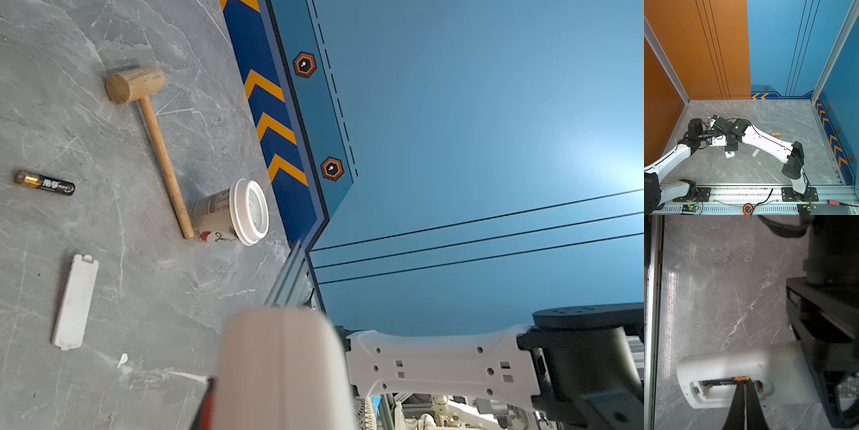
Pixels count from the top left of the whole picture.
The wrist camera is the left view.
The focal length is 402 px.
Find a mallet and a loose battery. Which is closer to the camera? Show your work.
Mallet: at (139, 84), depth ≈ 39.2 cm
Loose battery: at (45, 184), depth ≈ 29.0 cm
Depths: 29.0 < 39.2
Closer: loose battery
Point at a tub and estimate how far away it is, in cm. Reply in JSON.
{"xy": [232, 215], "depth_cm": 44.1}
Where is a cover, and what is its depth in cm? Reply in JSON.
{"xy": [75, 309], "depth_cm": 29.8}
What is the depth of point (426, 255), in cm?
79.3
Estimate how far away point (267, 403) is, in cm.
7.6
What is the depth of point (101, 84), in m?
0.384
